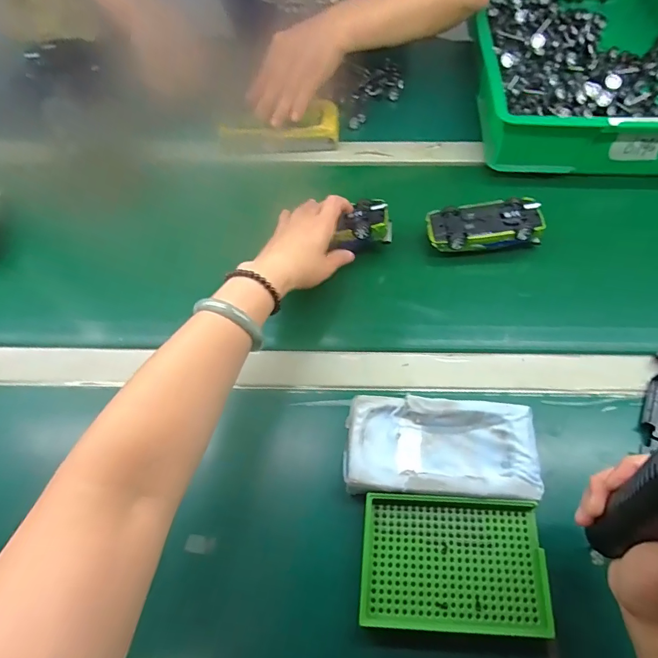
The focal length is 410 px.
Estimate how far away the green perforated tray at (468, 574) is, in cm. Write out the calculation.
Edges: (360, 565), (546, 565)
True size ≈ 14.3 cm
Size in the image = 546 - 360 = 186 px
Distance from the camera = focal length · true size / size in the image = 410 · 14.3 / 186 = 31.5 cm
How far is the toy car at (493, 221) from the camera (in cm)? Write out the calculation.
Edges: (426, 234), (544, 218)
True size ≈ 14.3 cm
Size in the image = √((544 - 426)² + (234 - 218)²) = 119 px
Distance from the camera = focal length · true size / size in the image = 410 · 14.3 / 119 = 49.3 cm
